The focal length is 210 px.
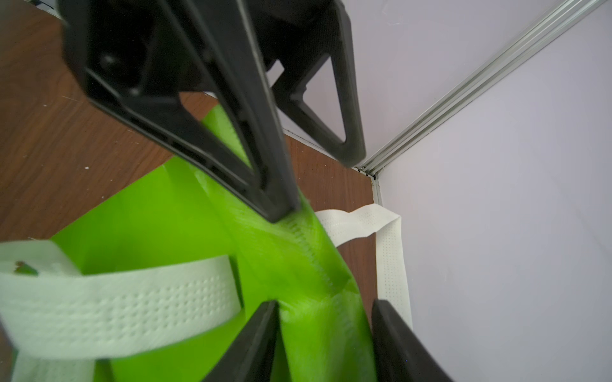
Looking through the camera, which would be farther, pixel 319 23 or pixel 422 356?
pixel 319 23

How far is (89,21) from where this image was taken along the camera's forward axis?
0.194 feet

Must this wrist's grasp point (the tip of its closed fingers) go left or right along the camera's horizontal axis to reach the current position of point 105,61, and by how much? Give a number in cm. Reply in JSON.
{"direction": "left", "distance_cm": 6.7}

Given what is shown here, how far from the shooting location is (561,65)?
327mm

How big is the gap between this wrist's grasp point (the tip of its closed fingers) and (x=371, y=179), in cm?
55.6

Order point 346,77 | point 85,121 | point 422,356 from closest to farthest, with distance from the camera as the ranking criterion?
point 422,356 < point 346,77 < point 85,121

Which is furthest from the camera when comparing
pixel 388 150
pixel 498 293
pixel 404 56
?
pixel 388 150

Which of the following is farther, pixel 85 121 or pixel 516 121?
pixel 516 121

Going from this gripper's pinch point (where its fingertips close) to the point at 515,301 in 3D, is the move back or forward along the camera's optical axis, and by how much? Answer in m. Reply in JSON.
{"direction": "forward", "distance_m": 0.191}

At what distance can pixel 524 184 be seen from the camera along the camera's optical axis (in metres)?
0.319

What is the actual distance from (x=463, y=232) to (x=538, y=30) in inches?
13.33

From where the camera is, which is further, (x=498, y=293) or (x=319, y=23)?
(x=498, y=293)

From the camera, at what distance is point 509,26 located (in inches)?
14.27

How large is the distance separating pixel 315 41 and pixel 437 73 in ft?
1.363

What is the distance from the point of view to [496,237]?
326mm

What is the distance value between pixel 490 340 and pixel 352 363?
0.345 m

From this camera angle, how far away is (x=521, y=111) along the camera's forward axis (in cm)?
35.4

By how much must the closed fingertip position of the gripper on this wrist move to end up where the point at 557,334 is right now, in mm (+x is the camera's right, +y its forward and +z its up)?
(285, 154, -105)

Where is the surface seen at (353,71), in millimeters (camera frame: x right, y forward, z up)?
(21, 111, 58)

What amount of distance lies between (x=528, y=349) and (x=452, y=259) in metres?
0.131

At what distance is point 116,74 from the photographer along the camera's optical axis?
73mm

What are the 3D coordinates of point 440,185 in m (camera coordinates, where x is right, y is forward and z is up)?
(0.256, 0.431, 0.013)

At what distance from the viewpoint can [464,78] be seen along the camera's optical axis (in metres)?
0.429

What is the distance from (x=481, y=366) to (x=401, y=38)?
0.487 m

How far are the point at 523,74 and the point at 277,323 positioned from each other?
1.737 ft

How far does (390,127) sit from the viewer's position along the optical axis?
52.4cm

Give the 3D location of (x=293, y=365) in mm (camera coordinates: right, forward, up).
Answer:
(-7, 80, -60)
